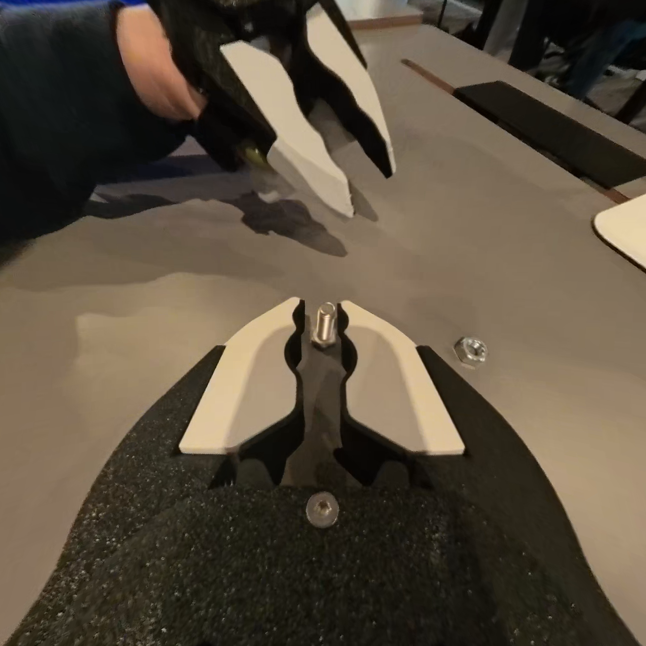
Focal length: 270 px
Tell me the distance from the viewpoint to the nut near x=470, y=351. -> It's about 18.0 cm away.
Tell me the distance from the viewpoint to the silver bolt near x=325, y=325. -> It's about 15.4 cm away.
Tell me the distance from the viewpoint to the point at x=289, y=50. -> It's about 15.6 cm away.
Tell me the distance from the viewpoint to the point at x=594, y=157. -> It's about 31.7 cm away.
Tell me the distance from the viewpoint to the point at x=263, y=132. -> It's about 12.6 cm away.
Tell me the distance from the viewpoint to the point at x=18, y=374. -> It's about 15.8 cm away.
